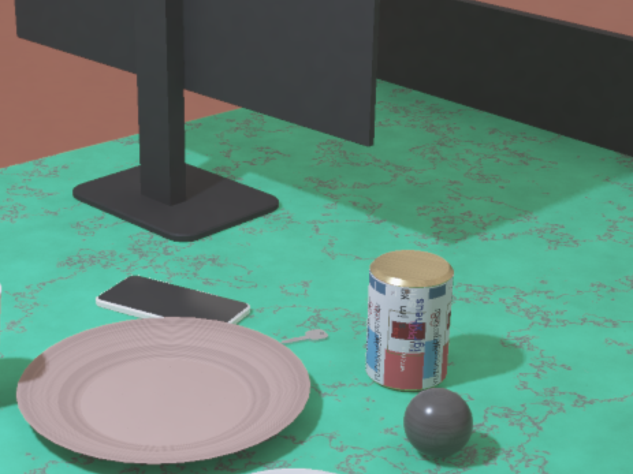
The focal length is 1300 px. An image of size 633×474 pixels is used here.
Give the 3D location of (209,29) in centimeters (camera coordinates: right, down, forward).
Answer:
(-11.9, -23.1, 144.6)

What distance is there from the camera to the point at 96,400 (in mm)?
1134

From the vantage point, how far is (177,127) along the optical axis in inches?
59.52

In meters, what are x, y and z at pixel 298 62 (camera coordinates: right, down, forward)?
(-0.019, -0.183, 1.365)

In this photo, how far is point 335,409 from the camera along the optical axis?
114.0 centimetres

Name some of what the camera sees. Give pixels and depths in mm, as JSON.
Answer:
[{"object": "phone", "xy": [168, 301], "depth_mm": 1310}, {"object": "ball", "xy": [438, 422], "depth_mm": 1041}]

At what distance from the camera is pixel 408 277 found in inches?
44.57

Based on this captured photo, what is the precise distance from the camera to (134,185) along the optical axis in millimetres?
1603

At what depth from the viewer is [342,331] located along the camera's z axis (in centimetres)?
127.6

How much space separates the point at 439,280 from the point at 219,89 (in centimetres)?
44.3

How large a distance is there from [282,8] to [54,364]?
45.0 cm

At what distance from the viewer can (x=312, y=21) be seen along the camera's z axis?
133.5 cm

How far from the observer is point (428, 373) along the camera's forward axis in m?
1.163
